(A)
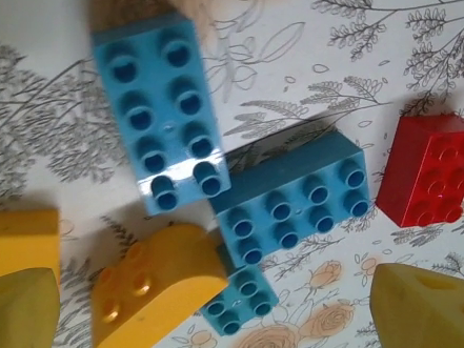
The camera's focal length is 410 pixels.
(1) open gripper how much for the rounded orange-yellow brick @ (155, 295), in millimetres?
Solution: 35 millimeters.
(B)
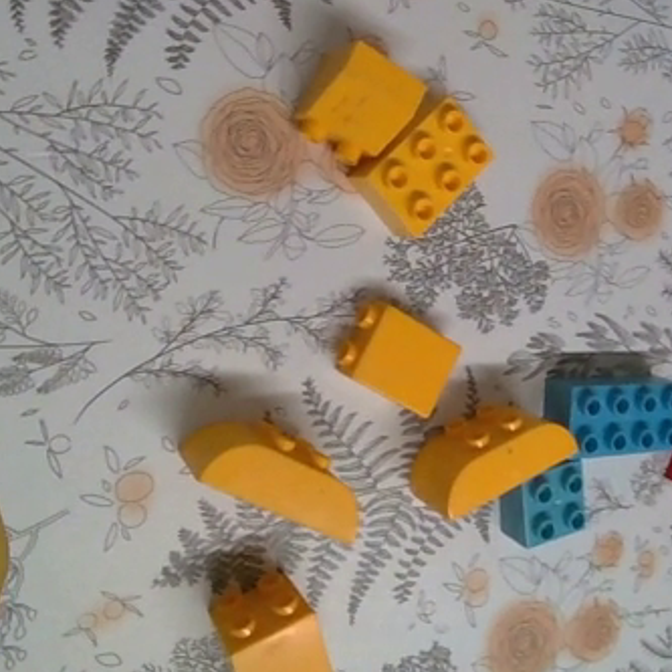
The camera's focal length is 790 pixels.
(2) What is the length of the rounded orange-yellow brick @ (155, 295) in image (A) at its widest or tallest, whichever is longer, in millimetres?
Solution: 60 millimeters.
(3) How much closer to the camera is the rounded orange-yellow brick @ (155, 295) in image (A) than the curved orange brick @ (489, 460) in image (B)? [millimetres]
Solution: 154 millimeters.
